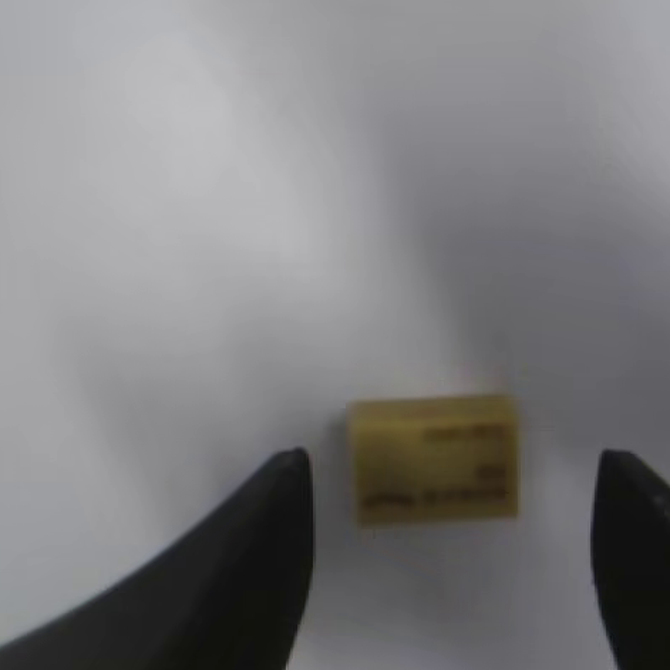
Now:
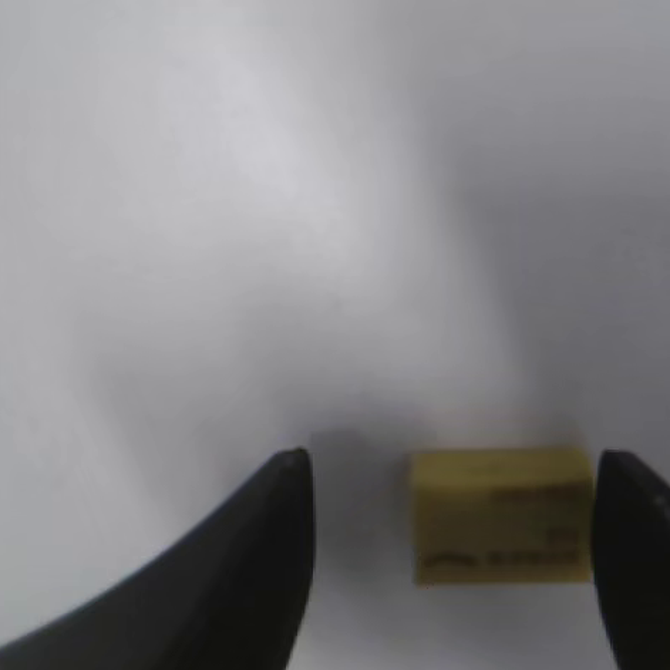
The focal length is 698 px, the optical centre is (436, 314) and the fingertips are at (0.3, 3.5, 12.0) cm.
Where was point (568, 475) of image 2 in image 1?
[495, 419]
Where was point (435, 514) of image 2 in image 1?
[375, 460]
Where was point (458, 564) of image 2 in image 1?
[397, 504]
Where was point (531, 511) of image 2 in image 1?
[461, 452]
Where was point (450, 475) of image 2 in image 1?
[386, 422]
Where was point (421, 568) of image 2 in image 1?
[363, 509]
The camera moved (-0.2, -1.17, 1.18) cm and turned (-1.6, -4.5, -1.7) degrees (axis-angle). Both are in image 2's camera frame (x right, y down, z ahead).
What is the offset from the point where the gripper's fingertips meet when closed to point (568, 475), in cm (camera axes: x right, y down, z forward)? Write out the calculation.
Same point in image 1: (495, 419)
Lens distortion: small
Without the rotation = (495, 419) rotated by (1.6, 4.5, 1.7) degrees = (547, 403)
Parallax in y = 403 - 475 = -72 px
Pixels from centre = 403 - 314 = 89 px
Depth = (focal length · move down - pixels from centre · move ahead) / parallax = (698 · (-1.17) - 89 · 1.18) / (-72) = (-816.66 - 105.02) / (-72) = -921.68 / (-72) = 12.8 cm
Right of the camera = (x - centre x) · depth / focal length = (568 - 436) · 12.8 / 698 = 2.4 cm
Down from the camera = (y - centre y) · depth / focal length = (475 - 314) · 12.8 / 698 = 3.0 cm
From the fingertips = (right, down, depth) - fingertips = (2.4, 3.0, 12.8) - (0.3, 3.5, 12.0) = (2.1, -0.5, 0.8) cm
Is that point where the fingertips would close? maybe
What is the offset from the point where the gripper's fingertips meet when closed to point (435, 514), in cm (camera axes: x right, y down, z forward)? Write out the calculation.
Same point in image 1: (375, 460)
Lens distortion: small
Without the rotation = (375, 460) rotated by (1.6, 4.5, 1.7) degrees = (426, 438)
Parallax in y = 438 - 514 = -76 px
Pixels from centre = 438 - 314 = 124 px
Depth = (focal length · move down - pixels from centre · move ahead) / parallax = (698 · (-1.17) - 124 · 1.18) / (-76) = (-816.66 - 146.32) / (-76) = -962.98 / (-76) = 12.7 cm
Right of the camera = (x - centre x) · depth / focal length = (435 - 436) · 12.7 / 698 = 0.0 cm
Down from the camera = (y - centre y) · depth / focal length = (514 - 314) · 12.7 / 698 = 3.6 cm
From the fingertips = (right, down, depth) - fingertips = (0.0, 3.6, 12.7) - (0.3, 3.5, 12.0) = (-0.3, 0.1, 0.7) cm
Is that point where the fingertips would close? maybe
